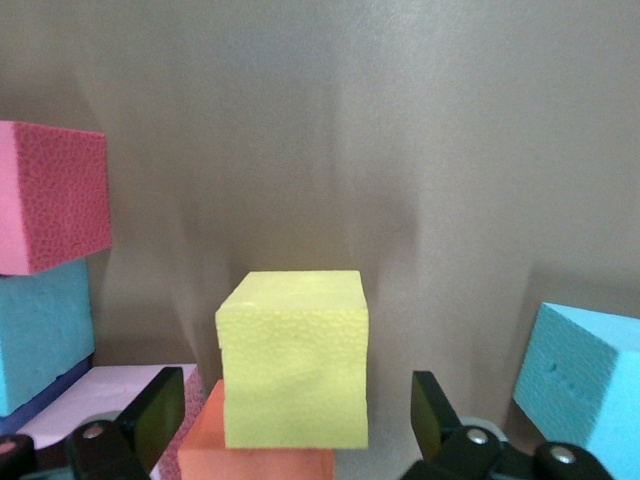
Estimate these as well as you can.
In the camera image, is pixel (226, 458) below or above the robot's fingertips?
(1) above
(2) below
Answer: (2) below
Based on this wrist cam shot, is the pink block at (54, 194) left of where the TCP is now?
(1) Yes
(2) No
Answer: (1) Yes
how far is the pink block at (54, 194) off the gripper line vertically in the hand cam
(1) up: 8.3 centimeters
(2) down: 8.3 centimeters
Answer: (1) up: 8.3 centimeters
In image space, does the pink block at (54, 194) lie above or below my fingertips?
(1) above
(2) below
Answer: (1) above
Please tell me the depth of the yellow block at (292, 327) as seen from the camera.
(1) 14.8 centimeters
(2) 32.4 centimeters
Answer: (1) 14.8 centimeters
